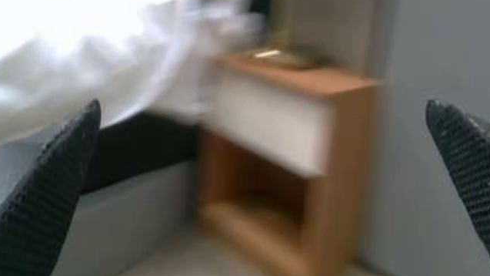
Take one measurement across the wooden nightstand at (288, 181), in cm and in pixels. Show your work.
Real size: about 51.4 cm
Opposite edges: (203, 168), (364, 193)
Apparent size = sqrt((364 - 203)^2 + (193 - 168)^2) = 163 px
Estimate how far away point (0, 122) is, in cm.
65.6
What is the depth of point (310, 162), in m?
0.895
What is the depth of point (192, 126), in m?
1.167
